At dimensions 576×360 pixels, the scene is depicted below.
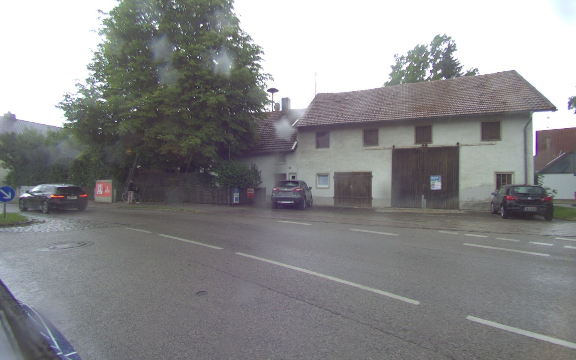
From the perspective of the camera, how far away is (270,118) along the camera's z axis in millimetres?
26294

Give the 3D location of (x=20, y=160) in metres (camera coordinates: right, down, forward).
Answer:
(-21.75, -1.52, 24.72)

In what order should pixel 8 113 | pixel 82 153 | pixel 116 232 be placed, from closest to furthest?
1. pixel 116 232
2. pixel 82 153
3. pixel 8 113

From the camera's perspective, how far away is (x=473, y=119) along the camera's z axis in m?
16.9

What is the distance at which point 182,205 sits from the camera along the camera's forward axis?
18.6 metres

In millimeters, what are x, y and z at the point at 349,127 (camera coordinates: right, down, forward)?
(4267, -3269, 19526)

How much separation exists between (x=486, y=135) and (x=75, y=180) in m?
28.3

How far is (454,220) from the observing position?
11.4 m

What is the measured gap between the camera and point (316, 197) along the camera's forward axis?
2021 cm

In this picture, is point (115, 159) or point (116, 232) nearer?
point (116, 232)

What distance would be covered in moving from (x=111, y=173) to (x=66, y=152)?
4.73 metres

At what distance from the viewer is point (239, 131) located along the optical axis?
18.1 metres

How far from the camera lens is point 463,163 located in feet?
55.8

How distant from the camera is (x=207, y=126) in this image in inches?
648

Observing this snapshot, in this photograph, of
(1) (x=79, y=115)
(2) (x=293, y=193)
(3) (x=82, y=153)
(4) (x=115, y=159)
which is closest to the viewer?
(2) (x=293, y=193)

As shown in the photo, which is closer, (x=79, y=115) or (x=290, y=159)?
(x=79, y=115)

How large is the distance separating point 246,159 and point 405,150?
36.2ft

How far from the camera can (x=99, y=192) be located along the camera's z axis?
22.0 metres

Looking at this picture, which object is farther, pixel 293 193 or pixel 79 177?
pixel 79 177

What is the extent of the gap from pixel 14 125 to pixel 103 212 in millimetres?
38569

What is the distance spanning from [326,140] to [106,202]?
16257 millimetres

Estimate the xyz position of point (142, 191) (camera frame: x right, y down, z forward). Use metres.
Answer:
(-9.66, 0.86, 20.50)

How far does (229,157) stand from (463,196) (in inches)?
558
